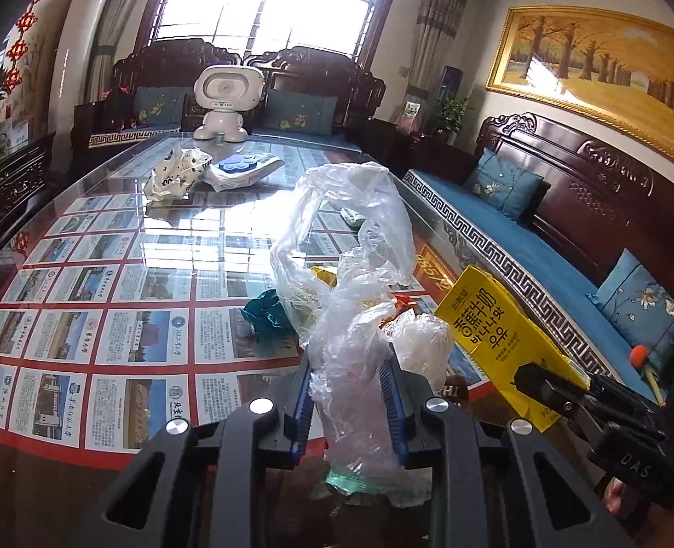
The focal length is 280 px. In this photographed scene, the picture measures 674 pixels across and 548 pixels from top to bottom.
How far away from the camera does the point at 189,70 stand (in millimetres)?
1430

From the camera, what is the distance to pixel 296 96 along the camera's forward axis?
5.642 feet

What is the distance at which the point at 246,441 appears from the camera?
62mm

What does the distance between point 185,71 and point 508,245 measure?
2.267 m

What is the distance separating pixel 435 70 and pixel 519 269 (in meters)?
1.951

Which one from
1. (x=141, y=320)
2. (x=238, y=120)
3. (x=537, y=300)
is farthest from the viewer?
(x=238, y=120)

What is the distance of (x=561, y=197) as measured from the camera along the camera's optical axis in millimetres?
1107

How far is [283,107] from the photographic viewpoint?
1.731m

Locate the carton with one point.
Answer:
[495, 335]

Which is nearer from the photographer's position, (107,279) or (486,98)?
(107,279)

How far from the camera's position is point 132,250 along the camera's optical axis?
308mm

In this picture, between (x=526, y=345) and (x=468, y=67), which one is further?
(x=468, y=67)

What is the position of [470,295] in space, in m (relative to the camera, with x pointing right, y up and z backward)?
(0.090, -0.014, -0.177)

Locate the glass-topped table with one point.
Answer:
(118, 270)

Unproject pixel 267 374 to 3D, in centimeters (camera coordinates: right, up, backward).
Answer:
(-6.1, -8.6, -22.8)

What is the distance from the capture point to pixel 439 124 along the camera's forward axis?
5.955 feet

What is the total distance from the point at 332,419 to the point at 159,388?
168mm

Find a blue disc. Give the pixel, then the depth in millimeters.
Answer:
(244, 167), 544 millimeters

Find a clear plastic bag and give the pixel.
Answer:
(348, 270)

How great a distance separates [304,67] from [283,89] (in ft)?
0.770

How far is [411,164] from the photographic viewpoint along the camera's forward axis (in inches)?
62.18

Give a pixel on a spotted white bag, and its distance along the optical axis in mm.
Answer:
[175, 174], 434 mm
